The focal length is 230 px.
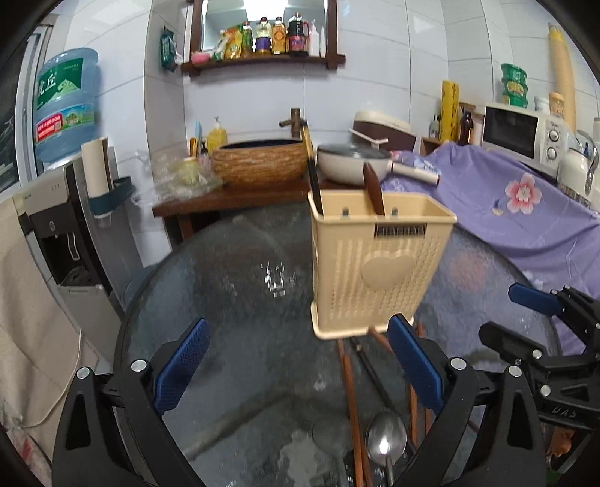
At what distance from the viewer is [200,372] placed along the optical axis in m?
0.22

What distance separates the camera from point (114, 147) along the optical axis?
0.57m

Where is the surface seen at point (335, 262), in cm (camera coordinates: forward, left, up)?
(20.0, -3.2, -0.9)

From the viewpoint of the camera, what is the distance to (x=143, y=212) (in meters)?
0.72

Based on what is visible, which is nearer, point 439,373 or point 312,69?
point 439,373

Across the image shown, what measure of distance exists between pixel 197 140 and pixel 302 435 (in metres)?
1.13

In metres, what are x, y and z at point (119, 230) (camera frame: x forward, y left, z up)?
(0.660, 0.670, 0.080)

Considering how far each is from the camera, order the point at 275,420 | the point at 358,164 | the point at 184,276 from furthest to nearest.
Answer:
the point at 358,164 → the point at 184,276 → the point at 275,420

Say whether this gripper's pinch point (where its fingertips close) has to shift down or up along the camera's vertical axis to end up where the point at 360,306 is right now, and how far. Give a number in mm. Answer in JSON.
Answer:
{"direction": "down", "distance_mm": 24}

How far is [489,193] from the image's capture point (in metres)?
0.64

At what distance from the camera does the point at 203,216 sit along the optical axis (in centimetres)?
82.1

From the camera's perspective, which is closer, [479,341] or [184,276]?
[479,341]

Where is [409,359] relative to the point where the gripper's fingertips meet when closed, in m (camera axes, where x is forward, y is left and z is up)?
(-0.049, -0.047, -0.010)

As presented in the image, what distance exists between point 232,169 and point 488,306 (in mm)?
779

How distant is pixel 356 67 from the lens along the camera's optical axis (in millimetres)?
857

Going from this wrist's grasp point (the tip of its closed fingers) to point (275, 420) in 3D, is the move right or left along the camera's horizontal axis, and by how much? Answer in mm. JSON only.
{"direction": "left", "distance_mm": 22}

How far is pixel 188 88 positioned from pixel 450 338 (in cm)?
130.8

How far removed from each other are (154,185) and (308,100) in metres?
0.80

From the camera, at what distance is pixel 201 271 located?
0.38 m

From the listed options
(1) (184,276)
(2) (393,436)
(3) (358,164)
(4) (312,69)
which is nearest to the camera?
(2) (393,436)

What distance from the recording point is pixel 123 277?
681 mm

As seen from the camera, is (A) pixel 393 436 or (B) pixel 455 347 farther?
(B) pixel 455 347

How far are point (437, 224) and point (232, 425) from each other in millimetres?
272

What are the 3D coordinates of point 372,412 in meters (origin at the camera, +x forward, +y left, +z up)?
(0.177, -0.071, -0.157)

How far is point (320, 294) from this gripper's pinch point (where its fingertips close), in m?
0.10

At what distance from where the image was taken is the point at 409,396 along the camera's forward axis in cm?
18.5

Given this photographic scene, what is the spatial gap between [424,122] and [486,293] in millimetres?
1171
